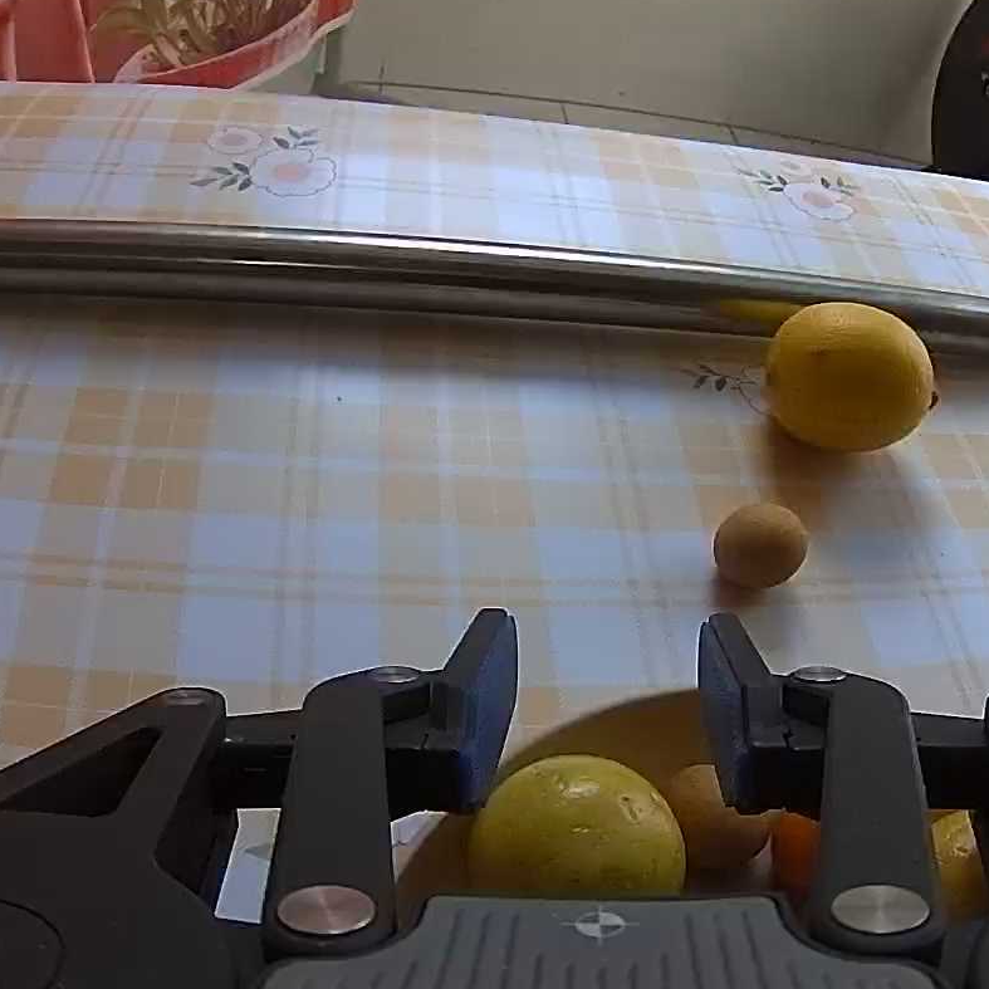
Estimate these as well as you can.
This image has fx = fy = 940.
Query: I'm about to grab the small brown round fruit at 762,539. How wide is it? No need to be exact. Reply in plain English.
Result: Width-wise, the small brown round fruit at 762,539 comes in at 0.03 meters.
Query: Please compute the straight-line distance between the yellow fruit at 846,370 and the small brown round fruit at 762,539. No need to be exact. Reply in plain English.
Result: The distance separating the yellow fruit at 846,370 and the small brown round fruit at 762,539 is roughly 0.07 meters.
